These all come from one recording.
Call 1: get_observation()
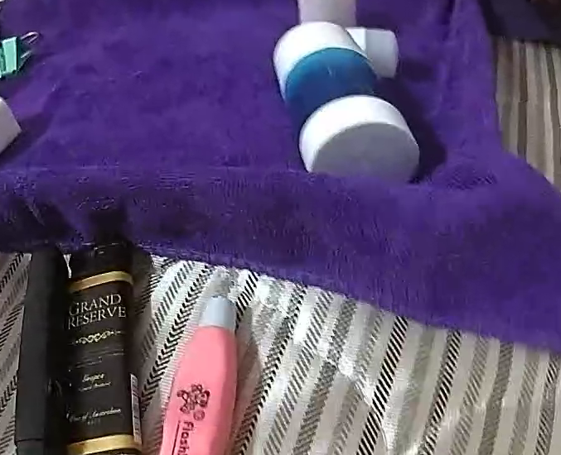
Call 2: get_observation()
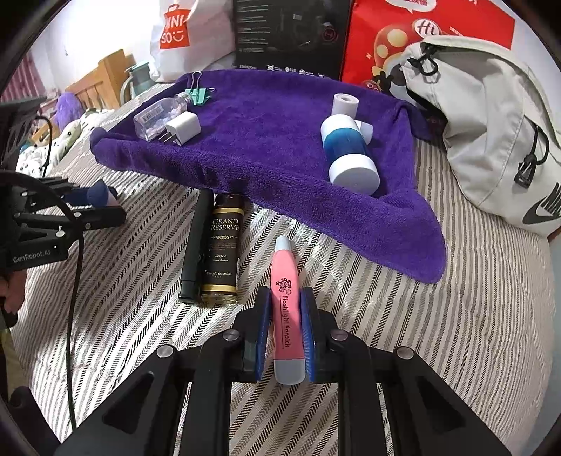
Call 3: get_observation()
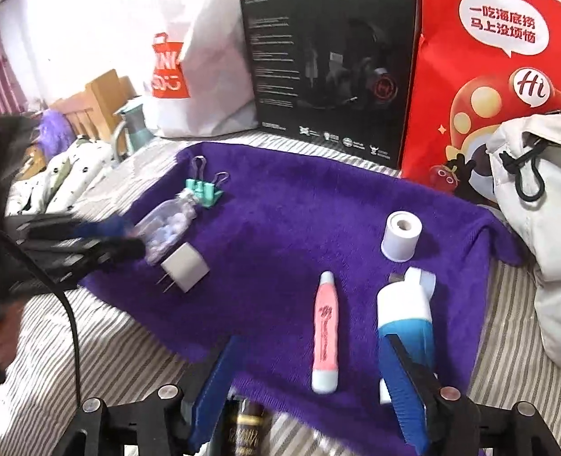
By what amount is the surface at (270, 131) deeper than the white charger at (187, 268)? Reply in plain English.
I'd say 17.6 centimeters.

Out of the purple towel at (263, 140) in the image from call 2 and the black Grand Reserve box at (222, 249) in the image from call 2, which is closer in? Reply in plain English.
The closer one is the black Grand Reserve box.

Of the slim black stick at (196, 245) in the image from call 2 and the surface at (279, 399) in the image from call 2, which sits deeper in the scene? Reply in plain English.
The slim black stick at (196, 245) in the image from call 2 is more distant.

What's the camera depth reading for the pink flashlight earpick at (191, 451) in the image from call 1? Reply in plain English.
Maybe 11.3 centimeters.

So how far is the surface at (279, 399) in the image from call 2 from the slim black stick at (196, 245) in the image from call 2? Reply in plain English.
It comes to 10.2 centimeters.

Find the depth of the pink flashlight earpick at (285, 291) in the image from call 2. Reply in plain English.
About 11.5 centimeters from the camera.

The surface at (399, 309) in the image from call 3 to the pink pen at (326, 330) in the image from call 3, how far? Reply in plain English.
They're about 5.0 centimeters apart.

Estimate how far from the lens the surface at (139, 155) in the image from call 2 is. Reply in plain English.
The depth is 15.8 centimeters.

